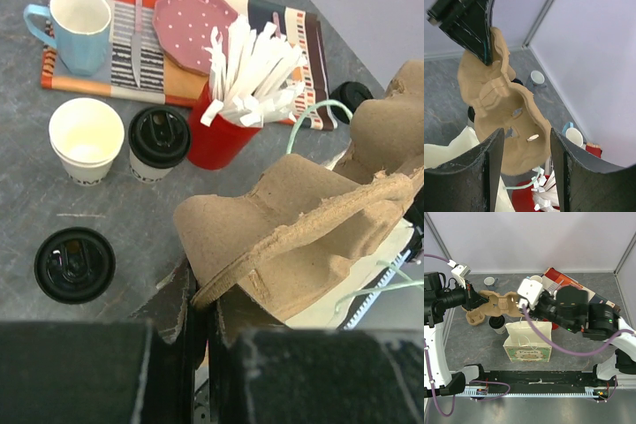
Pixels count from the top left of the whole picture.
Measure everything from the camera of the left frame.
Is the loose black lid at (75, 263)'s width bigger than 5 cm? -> yes
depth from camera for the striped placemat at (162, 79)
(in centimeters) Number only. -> 62.8
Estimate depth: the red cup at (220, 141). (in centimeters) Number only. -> 51.7
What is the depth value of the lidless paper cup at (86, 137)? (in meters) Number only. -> 0.431
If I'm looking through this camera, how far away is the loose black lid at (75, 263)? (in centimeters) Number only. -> 39.0
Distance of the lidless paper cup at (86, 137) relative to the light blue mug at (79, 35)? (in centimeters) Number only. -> 16.5
